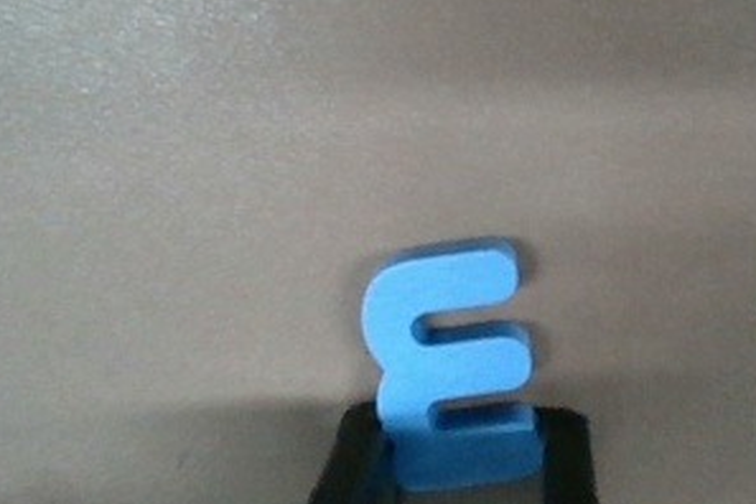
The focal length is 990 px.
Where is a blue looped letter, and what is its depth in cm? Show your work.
Position in the image: (464, 446)
Opposite edges: (433, 248), (468, 485)
Size in the image = sqrt((468 - 433)**2 + (485 - 248)**2) = 240 px
Physical size ~ 3.7 cm
Distance = focal length * physical size / size in the image = 990 * 3.7 / 240 = 15.3 cm
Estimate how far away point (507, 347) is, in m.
0.148
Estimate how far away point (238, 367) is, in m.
0.156
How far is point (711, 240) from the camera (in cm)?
15.5
